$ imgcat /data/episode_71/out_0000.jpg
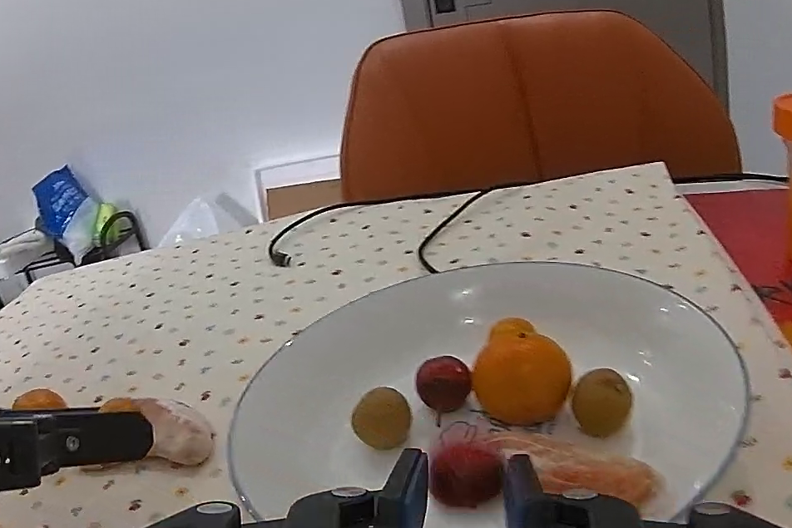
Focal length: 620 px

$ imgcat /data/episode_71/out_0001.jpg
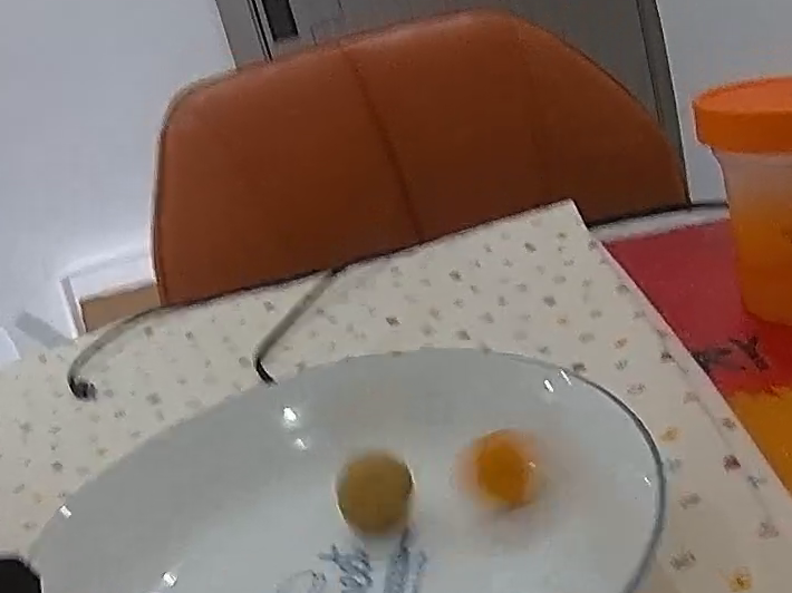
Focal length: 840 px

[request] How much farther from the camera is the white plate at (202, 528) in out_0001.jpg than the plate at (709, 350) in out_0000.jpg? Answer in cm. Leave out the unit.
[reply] 6.6
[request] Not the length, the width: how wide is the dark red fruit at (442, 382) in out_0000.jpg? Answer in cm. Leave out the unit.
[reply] 2.5
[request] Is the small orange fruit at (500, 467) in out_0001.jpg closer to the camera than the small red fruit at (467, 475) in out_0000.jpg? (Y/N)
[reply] N
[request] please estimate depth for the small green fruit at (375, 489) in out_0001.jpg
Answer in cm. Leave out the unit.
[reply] 27.7
